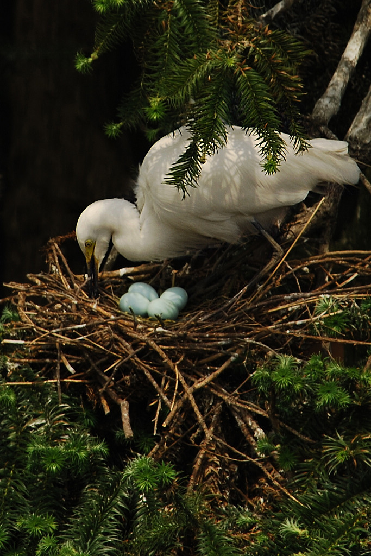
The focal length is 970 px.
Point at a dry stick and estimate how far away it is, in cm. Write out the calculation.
Pixel: (287, 252)
Edge pixels: (249, 303), (324, 197)
Size in pixels = sqrt((324 - 249)^2 + (303 - 197)^2) = 130 px
Real size: about 16.5 cm
Distance = focal length * real size / size in pixels = 970 * 16.5 / 130 = 123.1 cm
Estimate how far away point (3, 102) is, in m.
1.340
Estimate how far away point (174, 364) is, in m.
1.136
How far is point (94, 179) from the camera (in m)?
1.364
